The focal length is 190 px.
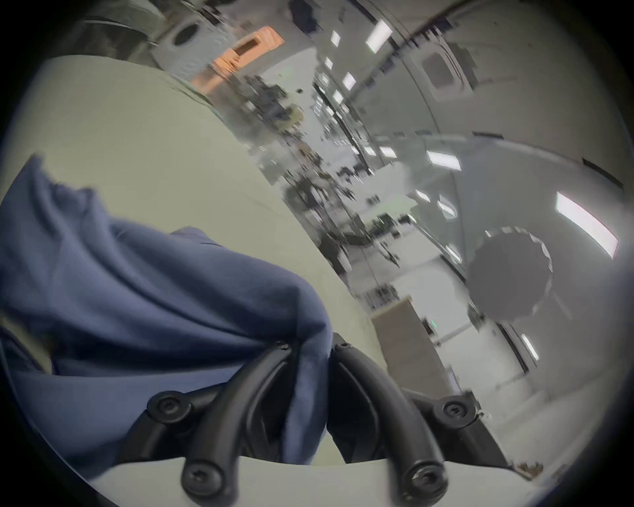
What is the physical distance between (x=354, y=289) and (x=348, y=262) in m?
0.666

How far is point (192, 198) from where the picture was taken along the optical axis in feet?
1.024

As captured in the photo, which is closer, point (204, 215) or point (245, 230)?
point (204, 215)

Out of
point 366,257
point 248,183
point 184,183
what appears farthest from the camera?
point 366,257

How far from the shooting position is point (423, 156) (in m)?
5.511

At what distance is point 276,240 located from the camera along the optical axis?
0.600 m

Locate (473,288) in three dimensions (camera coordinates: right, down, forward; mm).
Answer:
(1358, 302, 1251)

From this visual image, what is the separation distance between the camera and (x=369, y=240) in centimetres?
281.3

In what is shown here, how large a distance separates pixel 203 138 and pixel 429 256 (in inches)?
126.83

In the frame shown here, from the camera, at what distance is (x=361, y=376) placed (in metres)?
0.066

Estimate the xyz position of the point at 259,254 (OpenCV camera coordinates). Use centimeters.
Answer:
(-14.6, 0.2, 45.5)

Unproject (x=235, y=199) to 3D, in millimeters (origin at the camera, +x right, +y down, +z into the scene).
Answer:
(-229, -154, 482)

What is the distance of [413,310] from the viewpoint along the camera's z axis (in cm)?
124.0

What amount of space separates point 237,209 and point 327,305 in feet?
1.550

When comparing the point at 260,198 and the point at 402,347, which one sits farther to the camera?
the point at 402,347

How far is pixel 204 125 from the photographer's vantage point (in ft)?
1.598

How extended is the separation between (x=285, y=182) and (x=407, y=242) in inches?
105.20

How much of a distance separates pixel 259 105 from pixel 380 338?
673.7 centimetres

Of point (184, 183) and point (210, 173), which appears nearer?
point (184, 183)

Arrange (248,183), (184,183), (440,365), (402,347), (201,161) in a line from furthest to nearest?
(402,347) → (440,365) → (248,183) → (201,161) → (184,183)

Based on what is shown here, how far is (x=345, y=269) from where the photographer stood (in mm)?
2879

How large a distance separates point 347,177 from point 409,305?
3.316m

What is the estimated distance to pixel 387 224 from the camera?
8.778 feet
